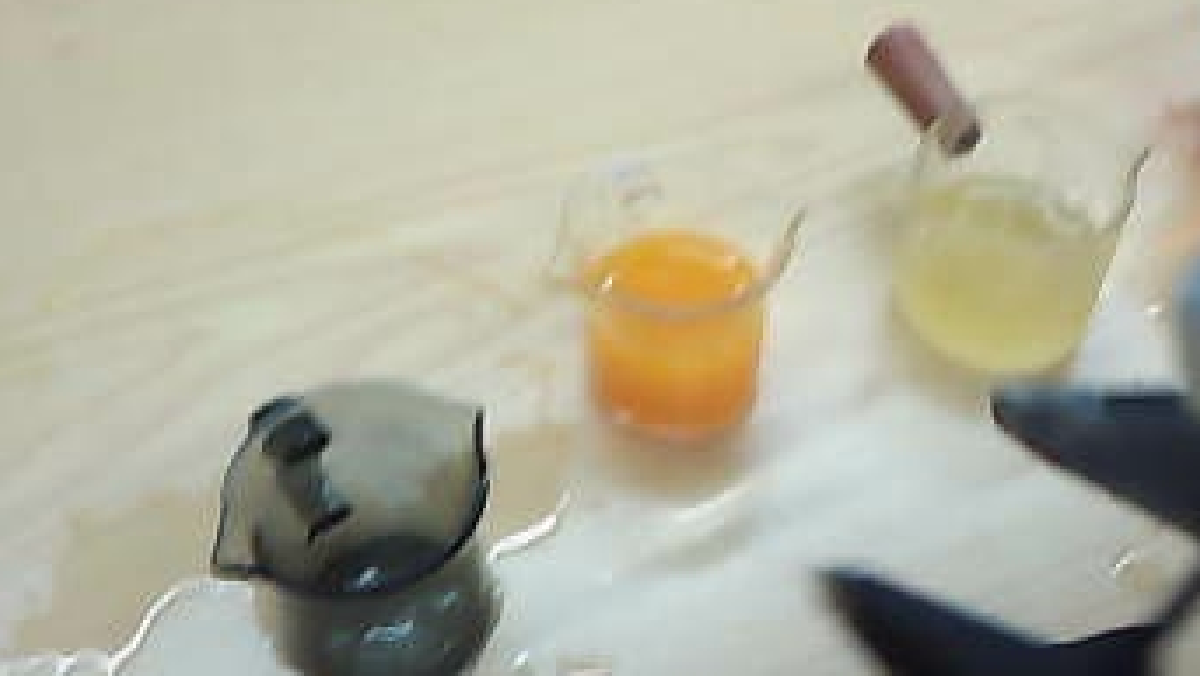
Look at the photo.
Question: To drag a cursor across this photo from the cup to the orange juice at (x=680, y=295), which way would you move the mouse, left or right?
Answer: left

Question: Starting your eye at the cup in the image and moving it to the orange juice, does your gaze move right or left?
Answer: left

